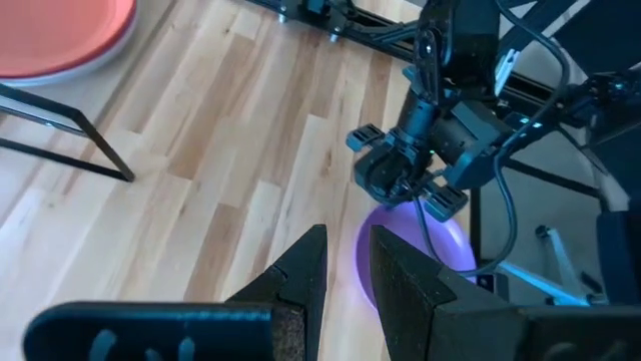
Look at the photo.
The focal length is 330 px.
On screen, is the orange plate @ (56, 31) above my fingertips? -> Yes.
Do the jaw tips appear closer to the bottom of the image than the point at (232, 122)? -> Yes.
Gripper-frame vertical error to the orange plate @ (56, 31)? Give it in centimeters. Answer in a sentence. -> The up/down move of the end effector in its own frame that lines it up with the orange plate @ (56, 31) is 8.6 cm up.
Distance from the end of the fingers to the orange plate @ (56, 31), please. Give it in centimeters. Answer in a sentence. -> The straight-line distance between the gripper tips and the orange plate @ (56, 31) is 36.4 cm.
